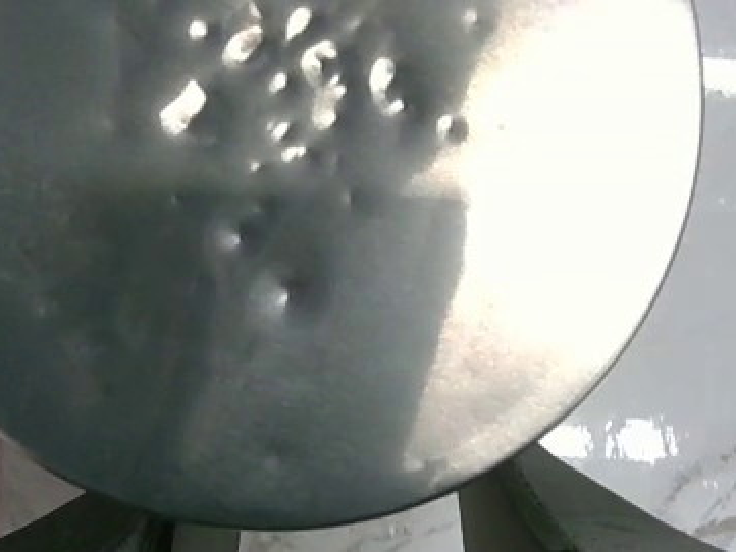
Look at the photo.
Input: Depth estimate for point (561, 186), please. In millimeters, please. Roughly is fine. Reply in plain English.
Output: The camera is 76mm from point (561, 186).
Input: i need the depth for point (502, 208)
In millimeters, please. Roughly is fine. Reply in plain English.
Output: Estimated at 75mm.
Input: From this vantage point, how far off is point (410, 45) (millimeters)? Roughly is fine. Reply in plain English.
Output: 75mm or so.
Input: Camera distance of point (237, 361) (millimeters)? Roughly is fine. Reply in plain English.
Output: Looks like 73mm.
Input: Please tell me the depth of point (176, 253) as seen from the camera. In millimeters, please. Roughly is fine. Reply in plain English.
Output: About 73mm from the camera.
